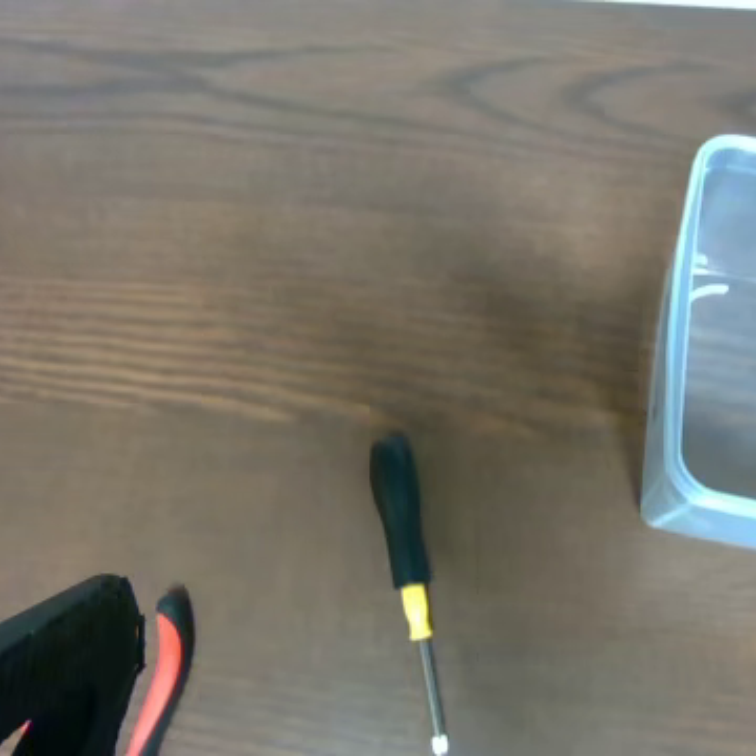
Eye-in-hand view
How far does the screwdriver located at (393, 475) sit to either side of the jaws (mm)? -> Left 41 millimetres.
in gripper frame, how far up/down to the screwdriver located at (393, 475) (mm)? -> Down 124 millimetres.
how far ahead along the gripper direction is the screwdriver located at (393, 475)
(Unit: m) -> 0.219 metres.
